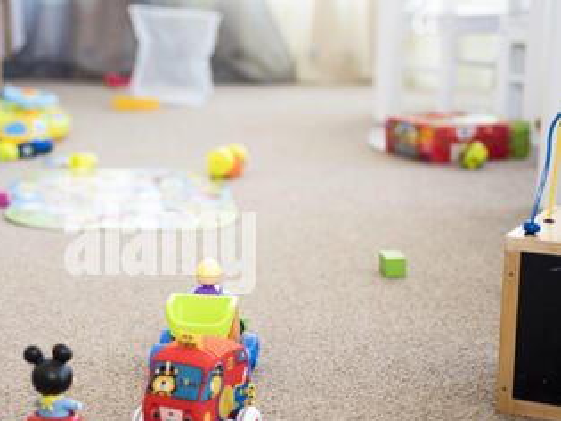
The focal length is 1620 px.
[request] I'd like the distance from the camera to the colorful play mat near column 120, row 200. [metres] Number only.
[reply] 3.62
